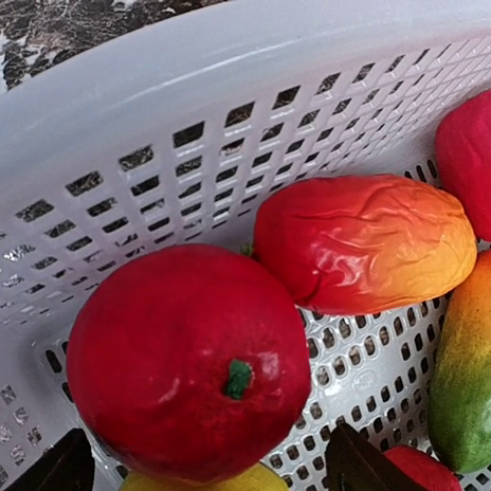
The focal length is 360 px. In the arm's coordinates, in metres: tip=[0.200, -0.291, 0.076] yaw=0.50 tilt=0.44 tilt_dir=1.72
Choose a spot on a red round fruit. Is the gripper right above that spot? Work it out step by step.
Red round fruit: at (188, 367)
Where the gripper would land: (211, 447)
Error right in the image: about -0.006 m
Error up in the image: about 0.028 m
Image right, in the arm's axes = (cos(yaw), sin(yaw)) = (cos(0.50), sin(0.50)) = (0.878, 0.479)
Image up, in the arm's axes = (-sin(yaw), cos(yaw)) = (-0.479, 0.878)
Move = error right * image right + error up * image up = -0.006 * (0.878, 0.479) + 0.028 * (-0.479, 0.878) = (-0.019, 0.022) m
Target = tip + move = (0.200, -0.291) + (-0.019, 0.022) = (0.181, -0.269) m
Length of the move = sqrt((-0.019)^2 + 0.022^2) = 0.029 m
Lined up (within 0.02 m)? 0.029 >= 0.02, so no
